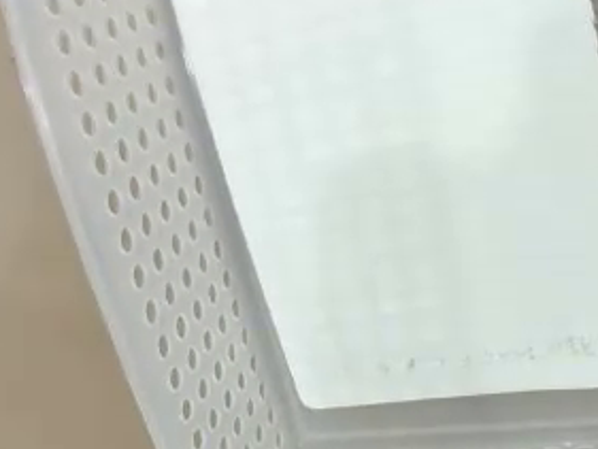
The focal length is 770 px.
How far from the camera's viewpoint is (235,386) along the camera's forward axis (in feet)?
0.893

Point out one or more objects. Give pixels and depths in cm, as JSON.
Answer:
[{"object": "basket", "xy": [105, 290], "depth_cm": 21.8}]

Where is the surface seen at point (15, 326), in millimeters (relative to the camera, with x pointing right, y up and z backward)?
(-132, -43, -340)

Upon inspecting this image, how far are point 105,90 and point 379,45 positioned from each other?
0.086 meters

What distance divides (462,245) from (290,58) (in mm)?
86

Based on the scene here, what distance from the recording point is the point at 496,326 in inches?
10.50

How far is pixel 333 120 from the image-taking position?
0.257 metres

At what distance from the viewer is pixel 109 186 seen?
0.222 metres

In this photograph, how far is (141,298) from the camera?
229mm

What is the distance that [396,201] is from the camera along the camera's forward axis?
261 millimetres

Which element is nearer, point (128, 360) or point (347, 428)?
point (128, 360)

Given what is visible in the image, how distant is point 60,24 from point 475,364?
183 millimetres

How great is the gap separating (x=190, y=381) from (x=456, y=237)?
0.101m

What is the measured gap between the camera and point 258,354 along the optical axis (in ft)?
0.958

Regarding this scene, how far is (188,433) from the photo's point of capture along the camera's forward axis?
24.4cm

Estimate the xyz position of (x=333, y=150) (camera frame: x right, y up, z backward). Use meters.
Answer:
(0.011, 0.025, -0.261)

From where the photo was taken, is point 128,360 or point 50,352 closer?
point 128,360

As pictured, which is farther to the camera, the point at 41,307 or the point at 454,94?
the point at 41,307
